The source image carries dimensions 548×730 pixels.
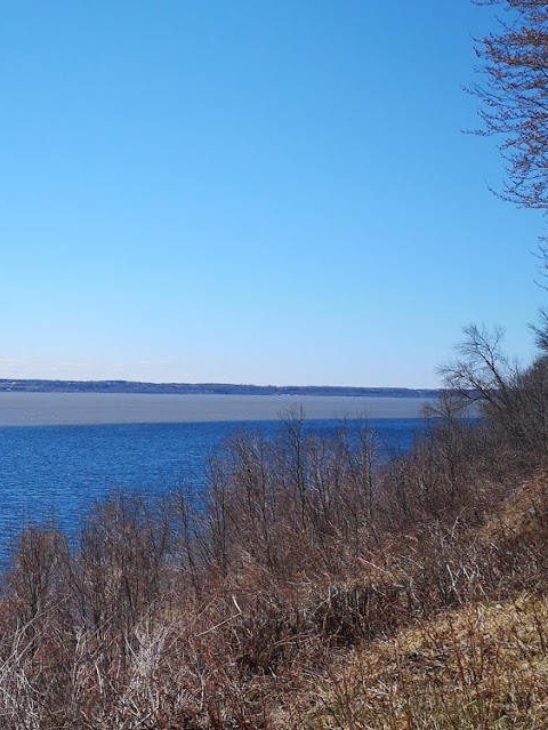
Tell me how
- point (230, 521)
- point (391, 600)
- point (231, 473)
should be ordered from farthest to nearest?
point (231, 473) > point (230, 521) > point (391, 600)

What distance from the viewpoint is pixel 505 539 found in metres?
14.4

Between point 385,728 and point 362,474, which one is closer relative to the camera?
point 385,728

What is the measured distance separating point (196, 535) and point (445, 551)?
1278 inches

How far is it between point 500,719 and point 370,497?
36.9 metres

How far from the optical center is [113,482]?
7209 centimetres

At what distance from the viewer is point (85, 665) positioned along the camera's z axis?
9246 millimetres

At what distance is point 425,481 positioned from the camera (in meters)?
45.5

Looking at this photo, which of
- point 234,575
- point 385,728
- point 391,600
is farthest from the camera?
point 234,575

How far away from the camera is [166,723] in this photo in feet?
25.6

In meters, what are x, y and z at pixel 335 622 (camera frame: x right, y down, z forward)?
(0.78, 3.51, 12.55)

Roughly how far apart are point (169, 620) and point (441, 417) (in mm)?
63684

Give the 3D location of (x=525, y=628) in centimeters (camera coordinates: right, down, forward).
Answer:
(237, 254, 913)

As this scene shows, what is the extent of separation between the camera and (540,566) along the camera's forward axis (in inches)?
452

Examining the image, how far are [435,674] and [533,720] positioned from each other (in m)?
1.46

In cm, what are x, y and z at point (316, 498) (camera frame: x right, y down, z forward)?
(193, 658, 4487)

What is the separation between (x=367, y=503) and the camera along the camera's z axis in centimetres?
4252

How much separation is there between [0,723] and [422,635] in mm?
4450

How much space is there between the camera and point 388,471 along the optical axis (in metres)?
53.4

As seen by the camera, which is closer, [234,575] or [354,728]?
[354,728]

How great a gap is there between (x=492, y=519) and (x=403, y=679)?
13.8 metres

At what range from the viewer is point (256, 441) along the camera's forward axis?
237 ft

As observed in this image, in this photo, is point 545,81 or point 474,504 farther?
point 474,504
